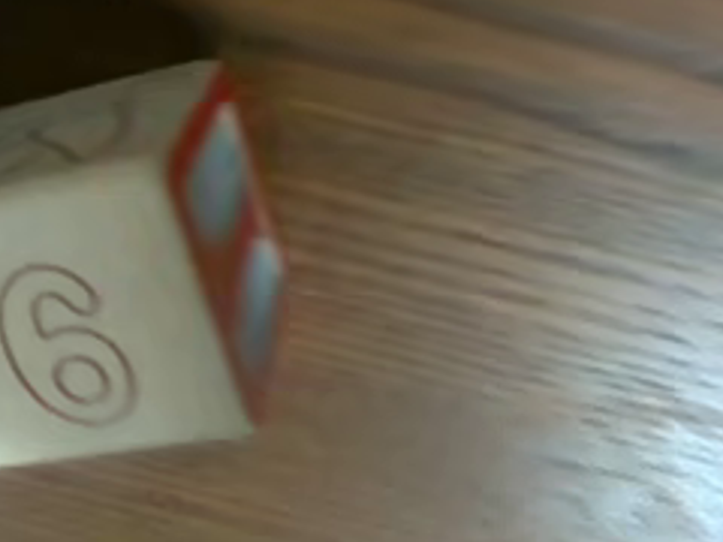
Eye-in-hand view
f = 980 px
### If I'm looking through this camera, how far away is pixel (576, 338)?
around 12.0 cm

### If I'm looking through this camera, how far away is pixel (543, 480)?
around 13.1 cm

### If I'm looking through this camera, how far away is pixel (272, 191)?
around 11.3 cm

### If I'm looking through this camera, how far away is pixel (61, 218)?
around 8.1 cm

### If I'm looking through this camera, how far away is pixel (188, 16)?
around 10.3 cm

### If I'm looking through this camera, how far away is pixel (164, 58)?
around 10.6 cm

